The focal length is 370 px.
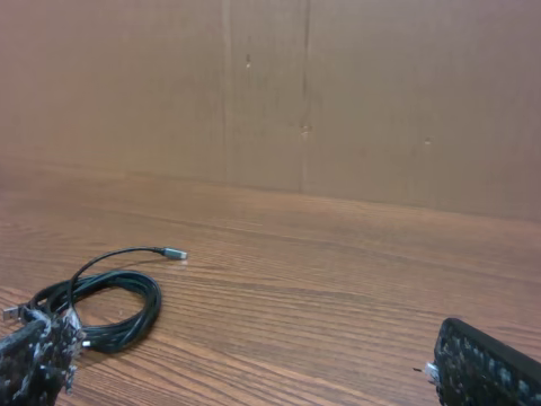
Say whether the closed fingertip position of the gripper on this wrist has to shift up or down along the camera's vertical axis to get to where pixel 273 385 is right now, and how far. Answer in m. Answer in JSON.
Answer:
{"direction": "down", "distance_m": 0.116}

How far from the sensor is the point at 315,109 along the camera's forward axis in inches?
23.69

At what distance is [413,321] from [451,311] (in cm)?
4.7

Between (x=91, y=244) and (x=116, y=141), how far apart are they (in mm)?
324

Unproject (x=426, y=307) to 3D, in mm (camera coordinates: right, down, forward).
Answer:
(162, 109, 385)

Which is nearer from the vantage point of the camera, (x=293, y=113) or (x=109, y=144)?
(x=293, y=113)

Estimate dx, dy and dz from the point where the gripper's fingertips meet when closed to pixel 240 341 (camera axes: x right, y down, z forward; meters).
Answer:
(-0.025, 0.096, 0.250)

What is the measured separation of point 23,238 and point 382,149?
56.4cm

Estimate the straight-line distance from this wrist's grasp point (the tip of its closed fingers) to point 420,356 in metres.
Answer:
0.287

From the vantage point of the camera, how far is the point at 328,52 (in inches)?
22.10

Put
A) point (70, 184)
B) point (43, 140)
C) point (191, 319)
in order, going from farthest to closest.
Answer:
point (43, 140), point (70, 184), point (191, 319)

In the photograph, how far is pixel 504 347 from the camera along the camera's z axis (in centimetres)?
7.6

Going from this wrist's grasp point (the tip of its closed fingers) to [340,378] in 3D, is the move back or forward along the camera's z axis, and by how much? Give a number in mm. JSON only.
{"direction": "forward", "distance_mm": 212}

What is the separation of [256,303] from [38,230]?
0.377 meters

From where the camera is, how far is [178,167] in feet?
2.407

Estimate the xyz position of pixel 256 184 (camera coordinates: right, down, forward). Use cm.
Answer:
(-2.7, -3.5, 69.0)

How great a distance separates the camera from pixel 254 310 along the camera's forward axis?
0.382 meters

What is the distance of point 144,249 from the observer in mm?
489

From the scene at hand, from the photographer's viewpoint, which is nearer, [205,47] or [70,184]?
[205,47]

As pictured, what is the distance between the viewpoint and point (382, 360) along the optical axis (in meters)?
0.323

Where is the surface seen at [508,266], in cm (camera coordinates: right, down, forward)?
(28.9, 7.7, 45.0)

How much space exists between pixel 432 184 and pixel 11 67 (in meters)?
0.890

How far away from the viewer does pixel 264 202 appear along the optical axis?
0.632 metres

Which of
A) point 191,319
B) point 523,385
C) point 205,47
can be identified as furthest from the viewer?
point 205,47

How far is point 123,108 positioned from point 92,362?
541 millimetres

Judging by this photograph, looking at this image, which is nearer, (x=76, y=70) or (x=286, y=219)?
(x=286, y=219)

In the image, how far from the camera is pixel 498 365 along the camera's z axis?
7.4 cm
